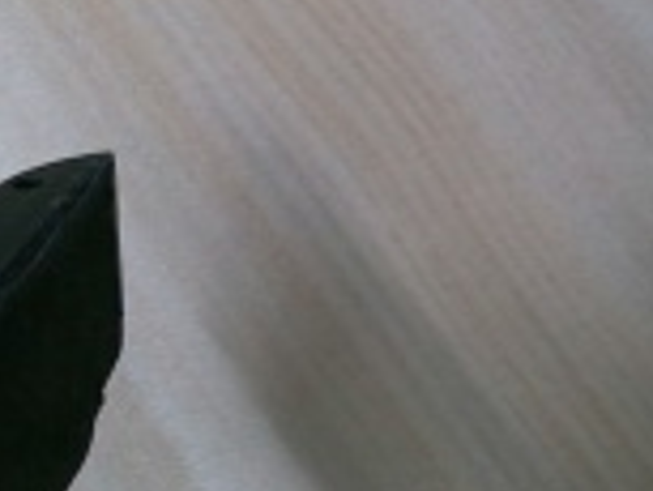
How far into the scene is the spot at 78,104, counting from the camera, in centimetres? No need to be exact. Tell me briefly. The camera sees the spot at 78,104 at a depth of 13 cm.
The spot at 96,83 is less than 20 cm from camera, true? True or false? true
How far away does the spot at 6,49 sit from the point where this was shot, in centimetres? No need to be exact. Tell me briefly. Looking through the camera, the spot at 6,49 is about 14 cm away.
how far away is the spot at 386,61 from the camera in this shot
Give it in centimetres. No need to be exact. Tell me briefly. From the lens, the spot at 386,61 is about 13 cm away.
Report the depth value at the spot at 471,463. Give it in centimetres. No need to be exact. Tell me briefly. The depth of the spot at 471,463 is 12 cm.
